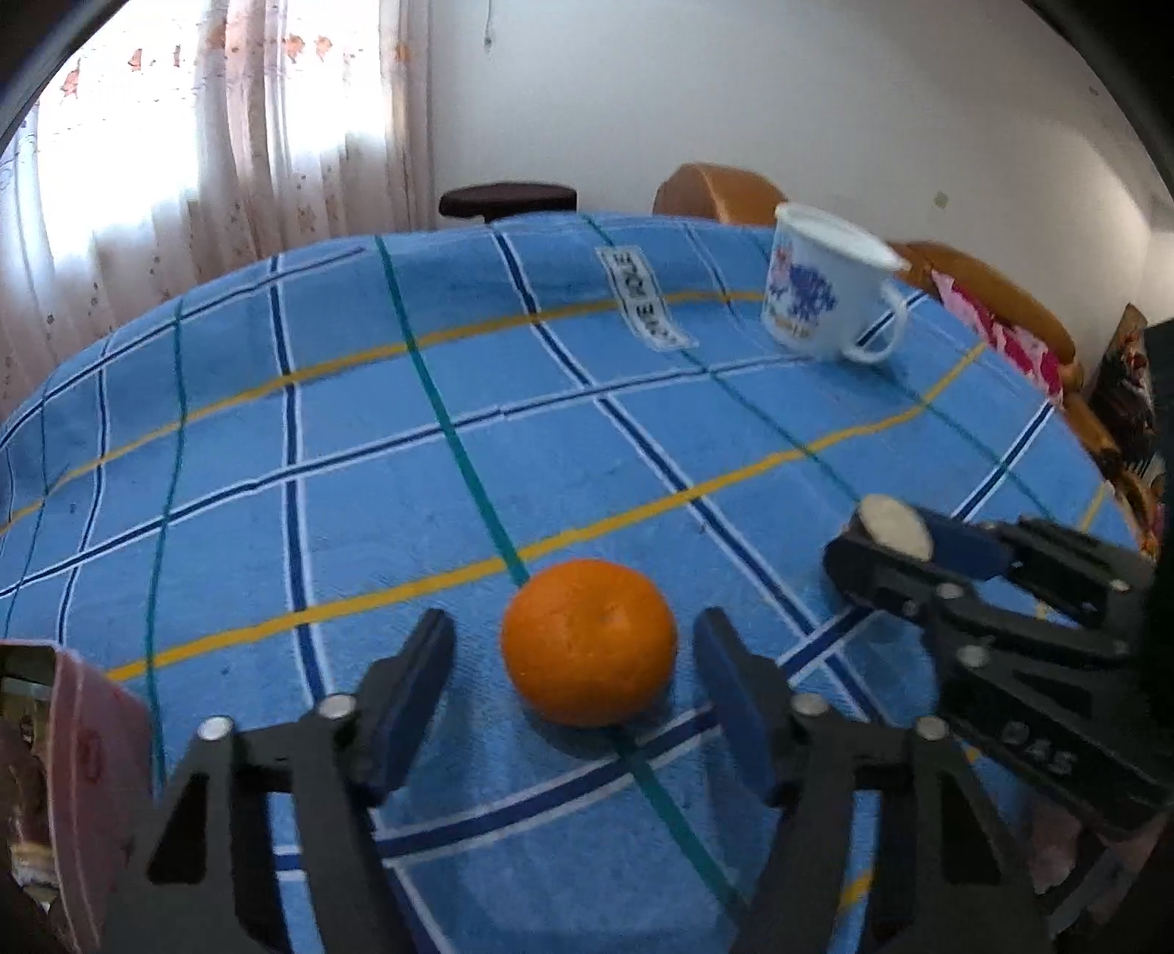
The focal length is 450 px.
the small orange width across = 46 millimeters
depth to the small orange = 104 millimeters
